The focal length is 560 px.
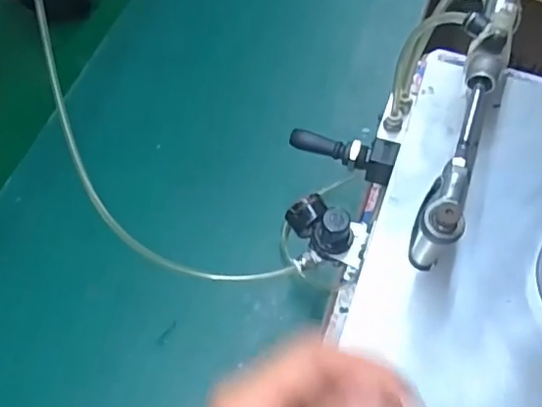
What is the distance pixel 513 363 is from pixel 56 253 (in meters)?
0.393

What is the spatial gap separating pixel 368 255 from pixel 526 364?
11.1cm

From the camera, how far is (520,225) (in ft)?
1.204

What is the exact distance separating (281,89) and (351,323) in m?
0.372

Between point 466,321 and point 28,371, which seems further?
point 28,371

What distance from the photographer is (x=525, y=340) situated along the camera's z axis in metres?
0.330

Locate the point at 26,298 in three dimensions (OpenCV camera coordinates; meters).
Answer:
(-0.220, 0.086, 0.502)

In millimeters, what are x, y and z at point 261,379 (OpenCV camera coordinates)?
(-4, 71, 226)

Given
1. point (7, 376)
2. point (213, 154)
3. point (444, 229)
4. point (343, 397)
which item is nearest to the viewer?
point (343, 397)

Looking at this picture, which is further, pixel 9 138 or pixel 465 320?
pixel 9 138

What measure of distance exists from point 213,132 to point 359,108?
0.164 m

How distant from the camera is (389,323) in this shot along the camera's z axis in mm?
348

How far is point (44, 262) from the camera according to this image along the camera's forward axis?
51.5 centimetres

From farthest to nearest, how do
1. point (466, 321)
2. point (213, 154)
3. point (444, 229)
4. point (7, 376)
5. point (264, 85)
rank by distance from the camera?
point (264, 85) > point (213, 154) > point (7, 376) > point (466, 321) > point (444, 229)

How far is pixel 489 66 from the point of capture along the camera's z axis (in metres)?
0.362

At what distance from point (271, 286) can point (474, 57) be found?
10.06 inches

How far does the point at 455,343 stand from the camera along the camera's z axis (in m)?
0.333

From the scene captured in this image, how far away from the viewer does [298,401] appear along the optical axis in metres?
0.220

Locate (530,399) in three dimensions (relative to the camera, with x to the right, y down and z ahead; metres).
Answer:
(0.143, 0.108, 0.314)

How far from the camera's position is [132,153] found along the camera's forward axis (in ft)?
1.888

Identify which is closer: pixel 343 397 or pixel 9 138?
pixel 343 397

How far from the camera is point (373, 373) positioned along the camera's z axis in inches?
8.86
